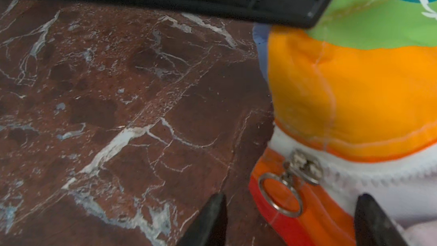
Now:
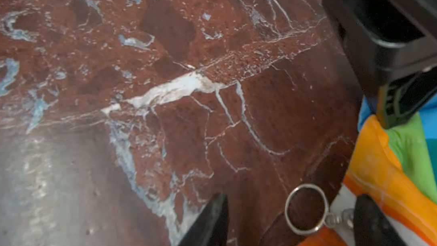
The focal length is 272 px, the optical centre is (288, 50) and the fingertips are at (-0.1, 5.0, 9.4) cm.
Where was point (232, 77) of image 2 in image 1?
[156, 117]
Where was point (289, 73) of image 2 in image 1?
[198, 92]
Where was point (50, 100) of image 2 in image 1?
[17, 203]
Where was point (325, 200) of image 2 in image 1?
[254, 154]
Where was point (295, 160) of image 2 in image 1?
[223, 142]
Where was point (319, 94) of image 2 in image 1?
[225, 94]
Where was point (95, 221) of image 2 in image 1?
out of view
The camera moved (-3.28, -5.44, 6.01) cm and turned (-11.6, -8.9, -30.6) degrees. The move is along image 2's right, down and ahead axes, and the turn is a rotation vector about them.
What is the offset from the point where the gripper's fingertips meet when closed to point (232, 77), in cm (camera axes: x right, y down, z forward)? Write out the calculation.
Match in image 1: (156, 117)
Lens distortion: small
Without the rotation = (156, 117) rotated by (11.6, 8.9, 30.6) degrees = (203, 0)
Disparity in y = 0 - 77 = -77 px
Pixels from centre = 0 - 50 = -50 px
Depth = (focal length * move down - pixels from centre * move ahead) / disparity = (272 * (-5.44) - (-50) * 6.01) / (-77) = (-1479.68 - (-300.5)) / (-77) = -1179.18 / (-77) = 15.3 cm
Right of the camera = (x - centre x) * depth / focal length = (232 - 288) * 15.3 / 272 = -3.2 cm
Down from the camera = (y - centre y) * depth / focal length = (77 - 50) * 15.3 / 272 = 1.5 cm
From the fingertips = (right, down, depth) - fingertips = (-3.2, 1.5, 15.3) - (-0.1, 5.0, 9.4) = (-3.1, -3.5, 5.9) cm
If I closed now, would that point be between the fingertips? no
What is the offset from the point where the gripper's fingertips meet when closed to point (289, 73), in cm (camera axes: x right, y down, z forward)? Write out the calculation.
Match in image 1: (198, 92)
Lens distortion: small
Without the rotation = (198, 92) rotated by (11.6, 8.9, 30.6) degrees = (247, -1)
Disparity in y = -1 - 73 = -74 px
Pixels from centre = -1 - 50 = -51 px
Depth = (focal length * move down - pixels from centre * move ahead) / disparity = (272 * (-5.44) - (-51) * 6.01) / (-74) = (-1479.68 - (-306.51)) / (-74) = -1173.17 / (-74) = 15.9 cm
Right of the camera = (x - centre x) * depth / focal length = (289 - 288) * 15.9 / 272 = 0.1 cm
Down from the camera = (y - centre y) * depth / focal length = (73 - 50) * 15.9 / 272 = 1.3 cm
From the fingertips = (right, down, depth) - fingertips = (0.1, 1.3, 15.9) - (-0.1, 5.0, 9.4) = (0.2, -3.7, 6.5) cm
If I closed now, would that point be between the fingertips? no
